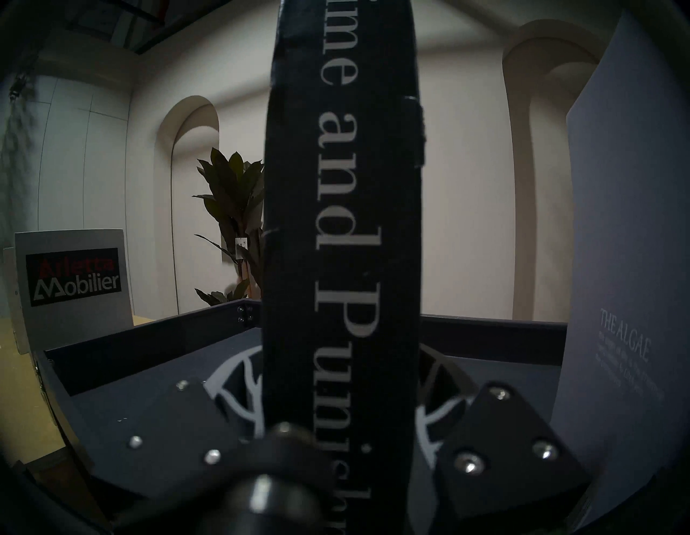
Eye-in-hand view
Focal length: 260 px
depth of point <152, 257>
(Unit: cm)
209.3 cm
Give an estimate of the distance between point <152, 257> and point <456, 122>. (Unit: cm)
243.5 cm
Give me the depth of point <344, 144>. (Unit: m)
0.070 m
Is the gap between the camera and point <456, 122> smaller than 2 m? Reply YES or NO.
YES
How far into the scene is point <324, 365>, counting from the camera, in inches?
2.7 in
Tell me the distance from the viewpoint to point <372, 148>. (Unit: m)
0.069 m
